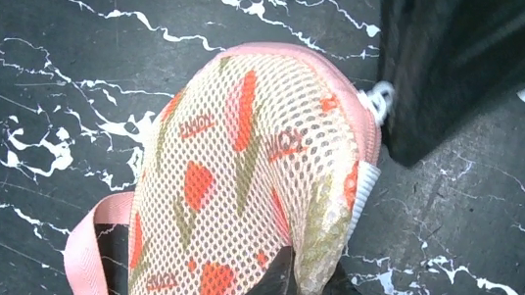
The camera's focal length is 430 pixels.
**Question:** Is the pink loop strap located on the left relative to the gripper in this image?
1. Yes
2. No
**Answer:** 1.

**Question:** How much farther forward along the tool axis is the pink loop strap than the fingertips?
1. 49mm
2. 112mm
3. 169mm
4. 74mm
**Answer:** 4.

